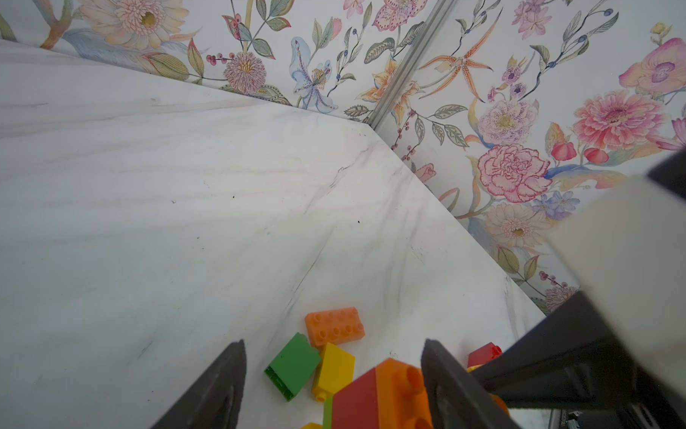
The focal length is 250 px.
1. what is distance of point (157, 178) to the camera
28.7 centimetres
2. Is point (627, 54) more distant from the camera than 40 centimetres? Answer yes or no.
Yes
3. Estimate the distance from the camera to point (182, 39).
43.7 centimetres
4. In terms of distance to the camera, which is greater: point (542, 381) or point (502, 411)?
Point (542, 381)
5. In this picture, how far from the camera is point (96, 60)?
38.7 centimetres
6. Determine the distance from point (627, 54) to point (182, 39).
83.3 centimetres
